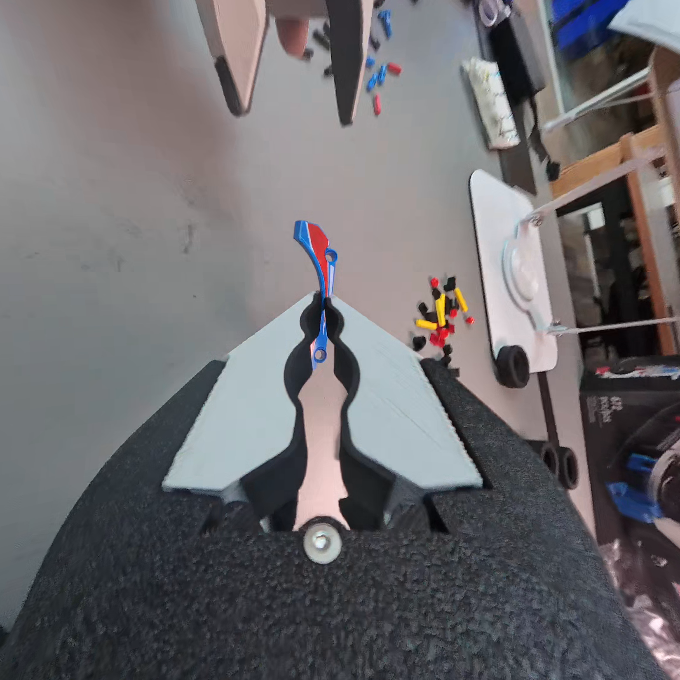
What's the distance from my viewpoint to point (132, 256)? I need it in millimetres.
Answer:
About 142 mm
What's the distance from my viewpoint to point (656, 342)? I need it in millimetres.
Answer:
About 1442 mm
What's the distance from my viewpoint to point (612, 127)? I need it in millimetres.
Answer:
About 4081 mm
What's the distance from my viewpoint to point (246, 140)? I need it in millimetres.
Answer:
About 186 mm
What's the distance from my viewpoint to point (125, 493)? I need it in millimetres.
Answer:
About 62 mm
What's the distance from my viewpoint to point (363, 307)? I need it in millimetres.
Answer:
About 232 mm
